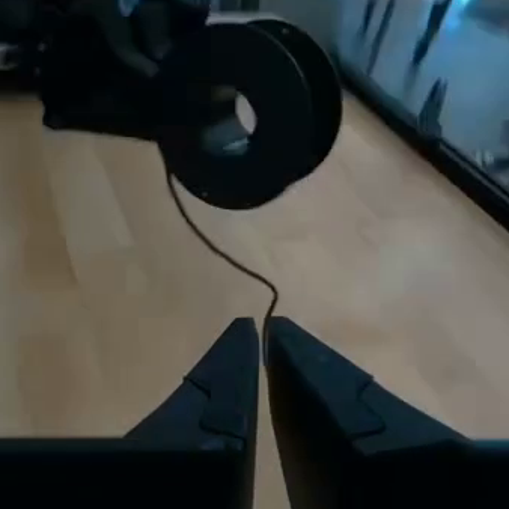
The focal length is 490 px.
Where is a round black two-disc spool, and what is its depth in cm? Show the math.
Location: (235, 167)
Endpoints: (233, 24), (238, 208)
Size in the image = sqrt((238 - 233)^2 + (208 - 24)^2) = 184 px
True size: about 6.8 cm
Depth = focal length * true size / size in the image = 490 * 6.8 / 184 = 18.1 cm
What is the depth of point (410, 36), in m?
3.141
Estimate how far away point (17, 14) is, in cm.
19.5
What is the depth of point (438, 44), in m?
3.124
